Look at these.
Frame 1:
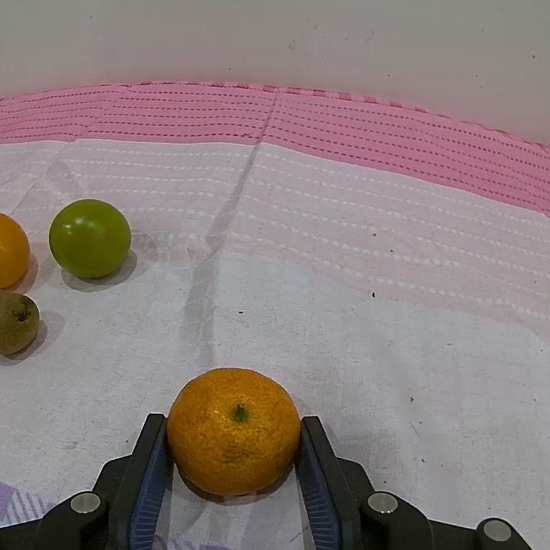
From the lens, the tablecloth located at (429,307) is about 17 centimetres away.
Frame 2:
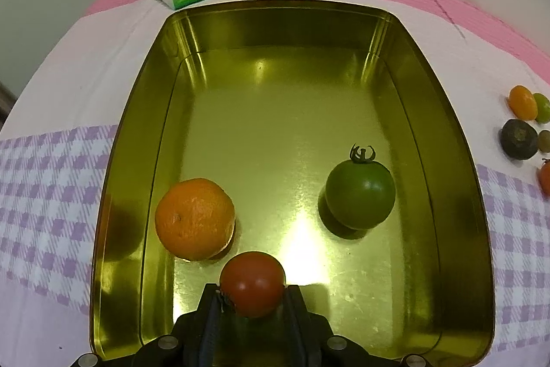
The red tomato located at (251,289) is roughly 3 centimetres across.
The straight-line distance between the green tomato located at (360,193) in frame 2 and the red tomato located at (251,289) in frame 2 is 7 centimetres.
